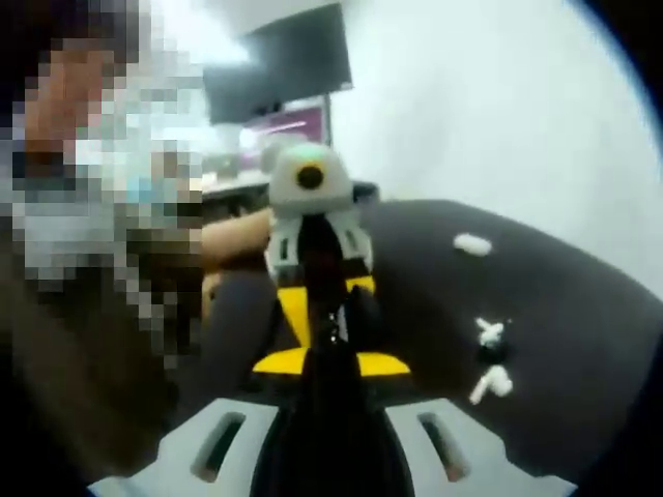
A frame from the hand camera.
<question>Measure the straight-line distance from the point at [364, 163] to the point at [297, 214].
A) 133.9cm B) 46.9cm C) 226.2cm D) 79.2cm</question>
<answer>A</answer>
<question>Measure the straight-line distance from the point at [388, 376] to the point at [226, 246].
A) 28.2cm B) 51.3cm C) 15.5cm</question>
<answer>A</answer>
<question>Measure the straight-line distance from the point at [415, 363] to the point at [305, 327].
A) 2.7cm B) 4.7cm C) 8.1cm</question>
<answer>C</answer>
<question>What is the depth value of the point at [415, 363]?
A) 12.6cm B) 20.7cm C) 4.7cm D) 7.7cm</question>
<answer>A</answer>
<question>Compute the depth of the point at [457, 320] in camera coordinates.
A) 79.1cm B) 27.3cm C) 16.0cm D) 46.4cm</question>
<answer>C</answer>
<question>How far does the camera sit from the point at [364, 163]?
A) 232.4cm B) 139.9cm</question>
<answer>B</answer>
